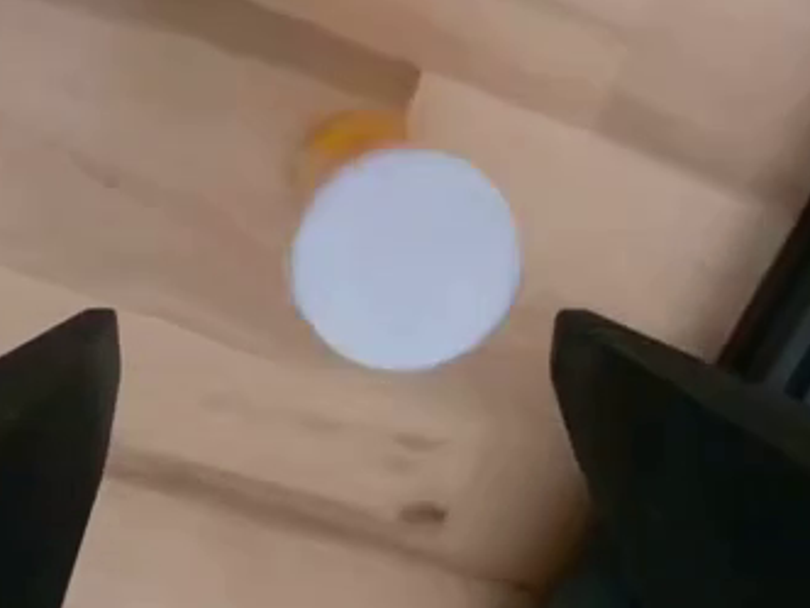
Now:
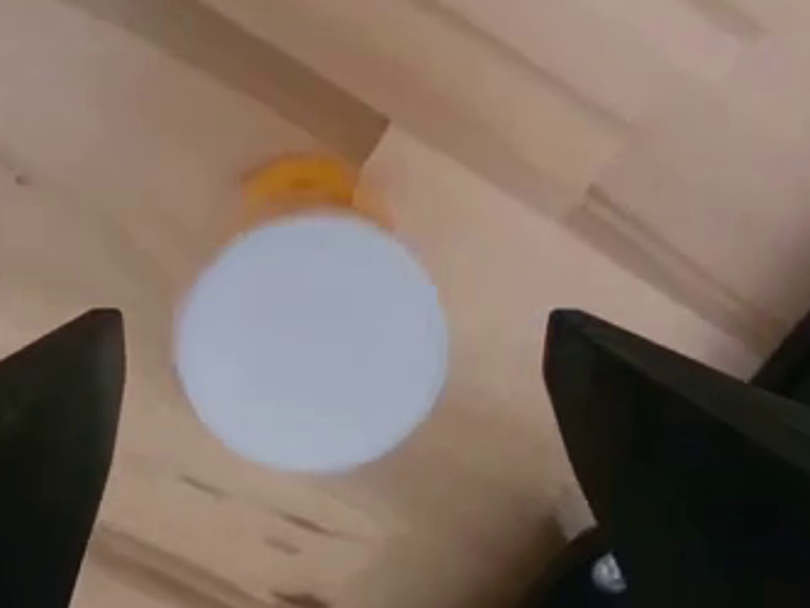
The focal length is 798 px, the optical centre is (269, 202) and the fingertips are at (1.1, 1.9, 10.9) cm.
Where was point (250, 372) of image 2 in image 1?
[362, 292]
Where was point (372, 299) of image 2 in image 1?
[452, 209]
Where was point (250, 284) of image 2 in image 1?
[348, 218]
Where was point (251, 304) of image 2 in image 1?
[353, 235]
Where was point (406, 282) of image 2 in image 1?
[474, 192]
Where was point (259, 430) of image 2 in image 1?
[379, 338]
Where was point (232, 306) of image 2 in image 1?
[338, 240]
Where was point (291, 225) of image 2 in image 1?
[366, 169]
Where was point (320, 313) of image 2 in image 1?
[411, 231]
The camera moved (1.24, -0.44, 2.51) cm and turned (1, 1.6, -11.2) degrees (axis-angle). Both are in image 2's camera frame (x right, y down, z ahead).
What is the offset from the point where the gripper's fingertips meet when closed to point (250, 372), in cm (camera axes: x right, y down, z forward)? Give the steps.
Same point in image 1: (362, 292)
Lens distortion: small
Corrected for the turn = (362, 292) rotated by (-1, -1.6, 11.2) degrees = (319, 320)
Shift in x = 319 − 250 = 69 px
Pixels from centre = 319 − 269 = 50 px
Depth = (focal length × move right − pixels from centre × move ahead) ÷ shift = (798 × 1.24 − 50 × 2.51) ÷ 69 = (989.52 − 125.5) ÷ 69 = 864.02 ÷ 69 = 12.5 cm
Right of the camera = (x − centre x) × depth ÷ focal length = (250 − 269) × 12.5 ÷ 798 = -0.3 cm
Down from the camera = (y − centre y) × depth ÷ focal length = (372 − 202) × 12.5 ÷ 798 = 2.7 cm
Offset = (right, down, depth) − fingertips = (-0.3, 2.7, 12.5) − (1.1, 1.9, 10.9) = (-1.4, 0.8, 1.6) cm
Would closing now pinch that exact spot? maybe
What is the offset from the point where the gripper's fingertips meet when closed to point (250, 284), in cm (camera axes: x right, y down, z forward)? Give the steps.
Same point in image 1: (348, 218)
Lens distortion: small
Corrected for the turn = (348, 218) rotated by (-1, -1.6, 11.2) degrees = (320, 245)
Shift in x = 320 − 250 = 70 px
Pixels from centre = 320 − 269 = 51 px
Depth = (focal length × move right − pixels from centre × move ahead) ÷ shift = (798 × 1.24 − 51 × 2.51) ÷ 70 = (989.52 − 128.01) ÷ 70 = 861.51 ÷ 70 = 12.3 cm
Right of the camera = (x − centre x) × depth ÷ focal length = (250 − 269) × 12.3 ÷ 798 = -0.3 cm
Down from the camera = (y − centre y) × depth ÷ focal length = (284 − 202) × 12.3 ÷ 798 = 1.3 cm
Offset = (right, down, depth) − fingertips = (-0.3, 1.3, 12.3) − (1.1, 1.9, 10.9) = (-1.4, -0.6, 1.4) cm
Would closing now pinch that exact spot? maybe
